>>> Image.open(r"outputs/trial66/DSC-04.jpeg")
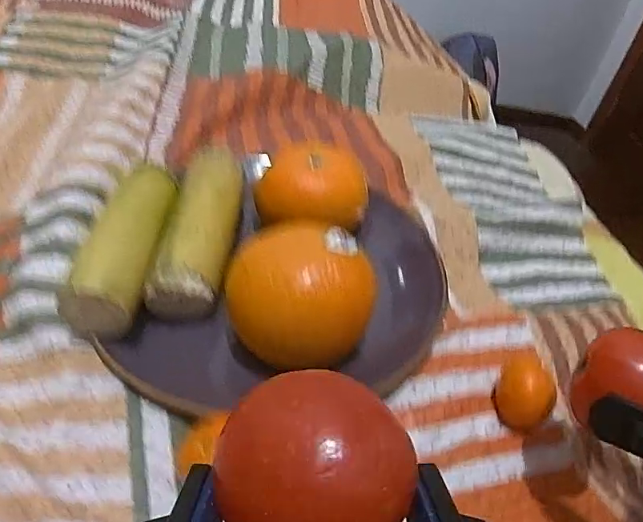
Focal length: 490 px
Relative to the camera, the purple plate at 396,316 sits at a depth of 0.248 metres.
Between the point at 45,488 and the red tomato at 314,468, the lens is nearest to the red tomato at 314,468.
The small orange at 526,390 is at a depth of 0.217 metres.
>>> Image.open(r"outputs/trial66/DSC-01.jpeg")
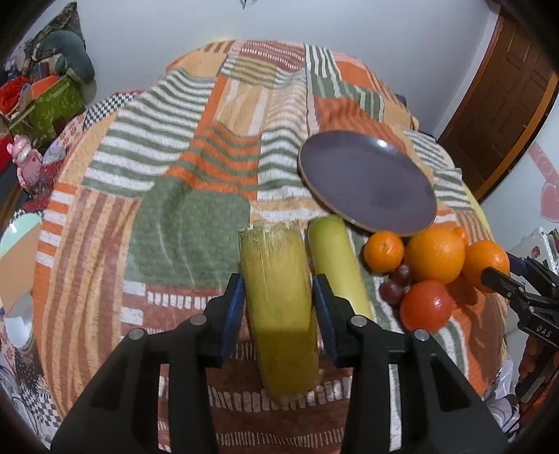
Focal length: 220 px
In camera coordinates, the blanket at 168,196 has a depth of 0.172 metres.
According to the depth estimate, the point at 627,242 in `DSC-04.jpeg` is 1.655 metres from the camera.
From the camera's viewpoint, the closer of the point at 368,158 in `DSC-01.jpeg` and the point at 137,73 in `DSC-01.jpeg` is the point at 368,158 in `DSC-01.jpeg`.
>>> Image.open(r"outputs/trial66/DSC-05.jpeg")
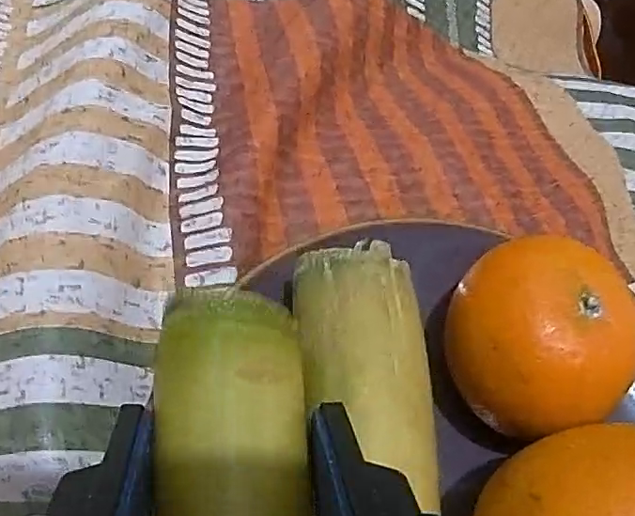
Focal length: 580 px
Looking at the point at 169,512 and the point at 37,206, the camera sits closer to the point at 169,512.
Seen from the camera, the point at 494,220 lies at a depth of 0.219 metres.
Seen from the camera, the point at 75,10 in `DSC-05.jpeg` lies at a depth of 0.210 metres.
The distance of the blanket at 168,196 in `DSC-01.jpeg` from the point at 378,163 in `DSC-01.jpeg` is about 0.272 metres.
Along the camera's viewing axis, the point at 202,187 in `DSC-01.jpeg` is 0.202 metres out.
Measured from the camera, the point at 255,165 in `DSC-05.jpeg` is 0.196 metres away.
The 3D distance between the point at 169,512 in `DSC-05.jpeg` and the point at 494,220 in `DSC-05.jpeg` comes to 0.167 metres.
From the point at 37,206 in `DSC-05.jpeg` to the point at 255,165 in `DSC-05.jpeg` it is 0.075 metres.
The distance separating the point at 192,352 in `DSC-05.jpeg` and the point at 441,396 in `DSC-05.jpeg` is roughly 0.092 metres.
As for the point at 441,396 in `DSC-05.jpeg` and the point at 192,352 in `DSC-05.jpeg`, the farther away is the point at 441,396 in `DSC-05.jpeg`.
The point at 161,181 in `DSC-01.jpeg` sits 0.178 metres from the camera.
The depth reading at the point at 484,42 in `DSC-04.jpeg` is 1.385 metres.
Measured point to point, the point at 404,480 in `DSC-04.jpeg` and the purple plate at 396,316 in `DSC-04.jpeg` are 0.155 metres apart.
